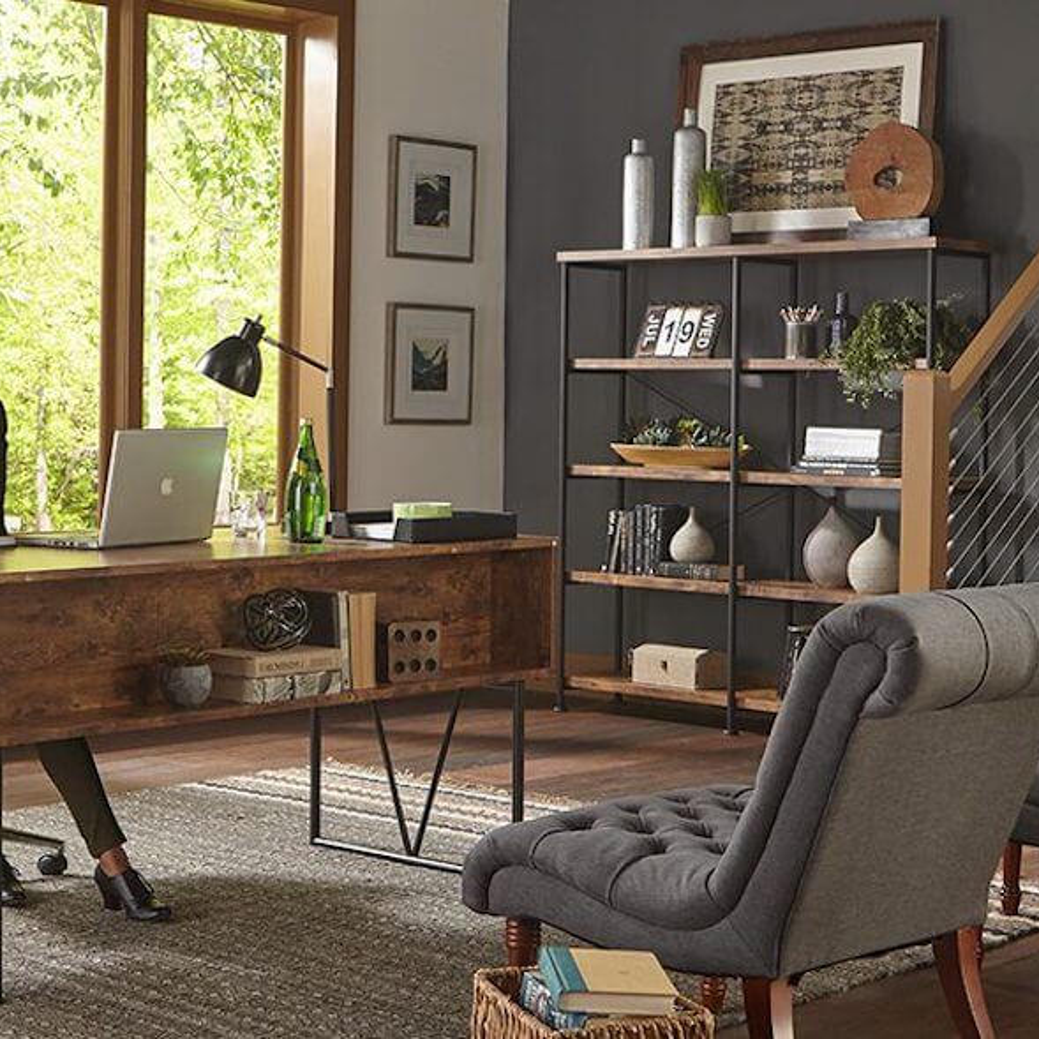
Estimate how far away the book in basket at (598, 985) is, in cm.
327.9
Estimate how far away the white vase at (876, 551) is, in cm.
752.0
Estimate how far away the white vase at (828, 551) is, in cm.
773.8
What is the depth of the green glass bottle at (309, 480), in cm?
518.4
